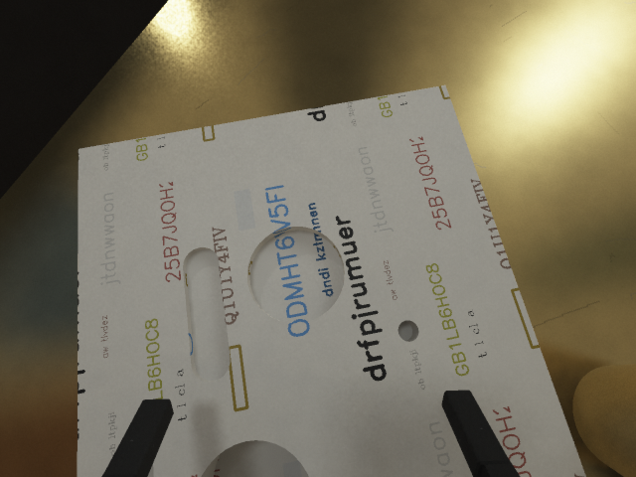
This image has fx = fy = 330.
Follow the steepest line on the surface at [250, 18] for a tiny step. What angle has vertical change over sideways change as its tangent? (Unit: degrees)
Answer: Approx. 0°
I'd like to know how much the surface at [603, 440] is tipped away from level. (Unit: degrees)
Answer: Approx. 81°
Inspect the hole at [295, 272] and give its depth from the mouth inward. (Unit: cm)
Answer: Approx. 0.6cm
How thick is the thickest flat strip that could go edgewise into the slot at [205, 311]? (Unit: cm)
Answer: Approx. 1.6cm
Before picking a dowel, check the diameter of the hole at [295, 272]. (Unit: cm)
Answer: Approx. 4.3cm
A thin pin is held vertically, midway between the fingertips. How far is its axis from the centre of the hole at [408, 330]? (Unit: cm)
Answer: Approx. 4.6cm
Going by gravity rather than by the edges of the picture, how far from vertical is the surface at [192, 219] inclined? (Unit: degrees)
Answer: Approx. 90°
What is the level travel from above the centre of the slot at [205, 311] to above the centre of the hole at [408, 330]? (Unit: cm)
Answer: Approx. 8.5cm
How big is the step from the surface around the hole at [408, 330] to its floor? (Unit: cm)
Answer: Approx. 1.0cm
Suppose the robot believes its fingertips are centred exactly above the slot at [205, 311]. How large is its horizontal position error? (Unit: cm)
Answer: Approx. 5.4cm
